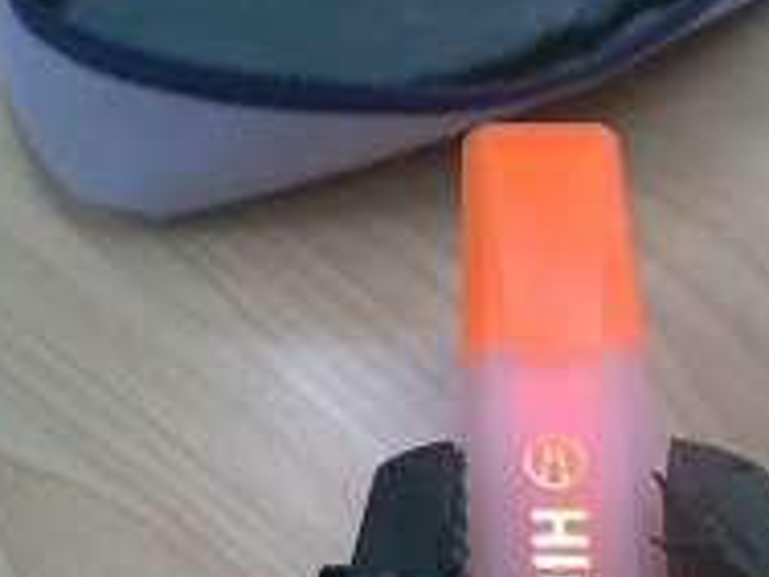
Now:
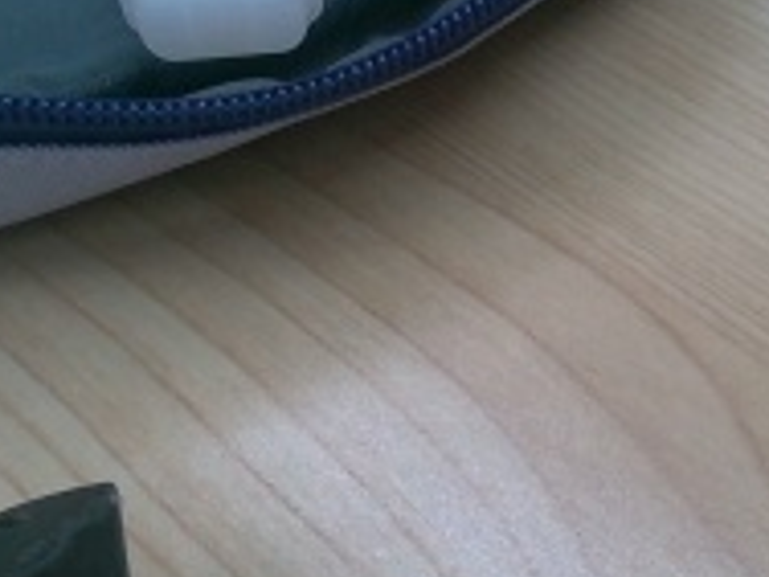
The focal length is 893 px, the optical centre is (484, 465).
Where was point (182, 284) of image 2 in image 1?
[438, 226]
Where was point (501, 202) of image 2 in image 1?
[643, 183]
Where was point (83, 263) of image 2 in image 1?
[374, 212]
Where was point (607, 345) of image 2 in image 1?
[714, 270]
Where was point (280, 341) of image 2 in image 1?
hidden
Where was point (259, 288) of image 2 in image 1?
hidden
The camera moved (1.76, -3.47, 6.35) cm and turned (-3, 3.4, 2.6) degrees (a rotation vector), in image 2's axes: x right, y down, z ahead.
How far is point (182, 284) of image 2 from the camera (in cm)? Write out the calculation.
Same point in image 1: (438, 226)
Lens distortion: small
Without the rotation = (438, 226) rotated by (3, -3.4, -2.6) degrees = (371, 177)
Disparity in x = 371 - 182 = 189 px
Pixels from centre = 371 - 484 = -113 px
Depth = (focal length * move right - pixels from centre * move ahead) / disparity = (893 * 1.76 - (-113) * 6.35) / 189 = (1571.68 - (-717.55)) / 189 = 2289.23 / 189 = 12.1 cm
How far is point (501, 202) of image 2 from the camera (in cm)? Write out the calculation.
Same point in image 1: (643, 183)
Lens distortion: small
Without the rotation = (643, 183) rotated by (3, -3.4, -2.6) degrees = (577, 127)
Disparity in x = 577 - 501 = 76 px
Pixels from centre = 577 - 484 = 93 px
Depth = (focal length * move right - pixels from centre * move ahead) / disparity = (893 * 1.76 - 93 * 6.35) / 76 = (1571.68 - 590.55) / 76 = 981.13 / 76 = 12.9 cm
